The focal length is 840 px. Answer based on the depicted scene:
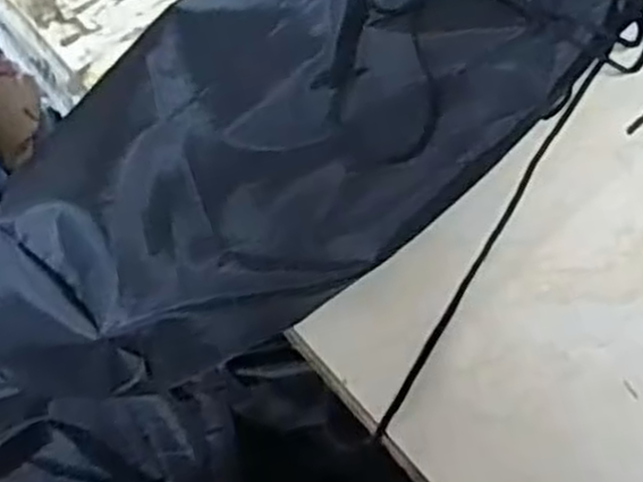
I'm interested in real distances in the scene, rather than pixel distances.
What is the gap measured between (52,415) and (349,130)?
11.13 inches

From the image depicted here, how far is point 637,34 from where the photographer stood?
22.21 inches

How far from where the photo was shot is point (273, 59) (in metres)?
0.518

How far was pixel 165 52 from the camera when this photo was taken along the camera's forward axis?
0.503m

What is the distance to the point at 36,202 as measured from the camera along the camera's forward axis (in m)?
0.437

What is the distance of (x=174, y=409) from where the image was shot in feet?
2.128

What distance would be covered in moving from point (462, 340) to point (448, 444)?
0.187ft

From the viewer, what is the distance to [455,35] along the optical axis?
0.553 m

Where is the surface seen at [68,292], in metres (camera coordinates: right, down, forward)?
(-0.128, 0.023, 0.426)

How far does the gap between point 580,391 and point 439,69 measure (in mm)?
215

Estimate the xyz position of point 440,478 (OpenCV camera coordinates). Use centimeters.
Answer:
(6.2, 12.1, 46.3)

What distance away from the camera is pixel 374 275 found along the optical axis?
0.512 meters

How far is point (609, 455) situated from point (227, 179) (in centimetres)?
25.4

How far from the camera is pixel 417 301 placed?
503 millimetres

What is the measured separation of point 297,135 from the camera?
50.9 cm

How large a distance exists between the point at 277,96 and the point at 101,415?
26.7cm

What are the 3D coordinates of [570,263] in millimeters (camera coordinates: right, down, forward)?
(149, 11, 512)

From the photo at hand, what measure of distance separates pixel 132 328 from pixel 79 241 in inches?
2.14
